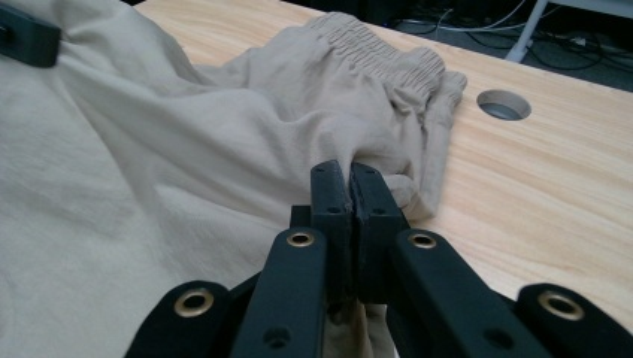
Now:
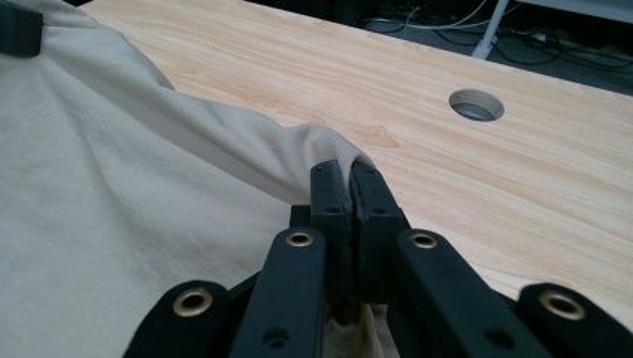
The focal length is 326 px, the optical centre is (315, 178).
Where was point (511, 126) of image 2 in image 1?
[537, 125]
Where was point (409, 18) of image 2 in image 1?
[441, 20]
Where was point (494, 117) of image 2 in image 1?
[521, 116]
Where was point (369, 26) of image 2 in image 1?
[400, 27]
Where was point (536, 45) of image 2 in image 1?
[575, 50]
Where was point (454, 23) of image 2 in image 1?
[487, 26]
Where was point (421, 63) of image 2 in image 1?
[452, 64]
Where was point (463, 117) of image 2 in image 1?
[490, 115]
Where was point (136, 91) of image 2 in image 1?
[202, 79]
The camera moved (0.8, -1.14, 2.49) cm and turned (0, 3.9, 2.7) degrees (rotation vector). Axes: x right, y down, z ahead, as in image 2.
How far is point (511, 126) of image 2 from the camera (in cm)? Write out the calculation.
In image 1: (537, 125)
Lens distortion: small
Without the rotation = (537, 125) rotated by (0, -3.9, -2.7) degrees = (503, 118)
Disparity in x = 503 - 511 = -8 px, too small to triangulate
Depth by eye ~ 28.5 cm
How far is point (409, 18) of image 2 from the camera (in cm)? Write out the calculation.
In image 1: (441, 20)
Lens distortion: small
Without the rotation = (441, 20) rotated by (0, -3.9, -2.7) degrees = (409, 18)
Disparity in x = 409 - 409 = 0 px, too small to triangulate
Depth by eye ~ 182.7 cm
